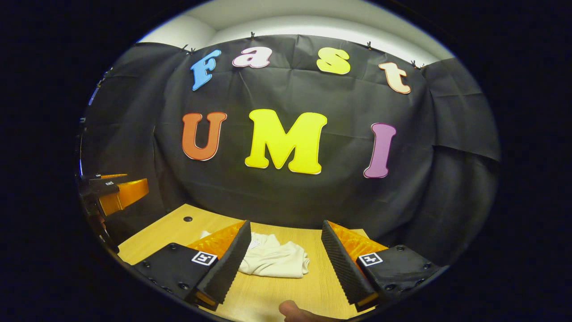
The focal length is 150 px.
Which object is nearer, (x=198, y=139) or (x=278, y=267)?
(x=278, y=267)

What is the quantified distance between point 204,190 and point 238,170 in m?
0.287

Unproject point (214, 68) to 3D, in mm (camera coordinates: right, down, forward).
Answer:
(-488, -736, 662)

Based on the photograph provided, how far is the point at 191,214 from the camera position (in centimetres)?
69.6

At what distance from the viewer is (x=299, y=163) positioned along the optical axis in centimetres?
69.1

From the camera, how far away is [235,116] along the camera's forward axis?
2.257ft

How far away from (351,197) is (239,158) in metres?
0.640

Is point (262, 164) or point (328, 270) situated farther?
point (262, 164)

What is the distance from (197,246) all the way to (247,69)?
37.10 inches

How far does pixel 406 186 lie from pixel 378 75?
0.821m

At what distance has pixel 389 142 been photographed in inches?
24.77

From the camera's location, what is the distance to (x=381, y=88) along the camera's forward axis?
0.618 metres

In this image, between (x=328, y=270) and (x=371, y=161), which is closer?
(x=328, y=270)

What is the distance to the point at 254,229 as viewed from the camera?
0.690 metres

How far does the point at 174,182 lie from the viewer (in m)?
0.778

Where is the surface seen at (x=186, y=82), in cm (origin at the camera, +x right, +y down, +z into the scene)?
(-72.4, -66.6, 66.8)

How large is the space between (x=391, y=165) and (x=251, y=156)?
0.770 meters

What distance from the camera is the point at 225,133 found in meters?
0.701

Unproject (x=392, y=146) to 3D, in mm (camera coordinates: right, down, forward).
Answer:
(588, -119, 637)

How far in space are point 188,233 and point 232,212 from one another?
30.8 centimetres

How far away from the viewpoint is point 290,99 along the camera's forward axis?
667 millimetres
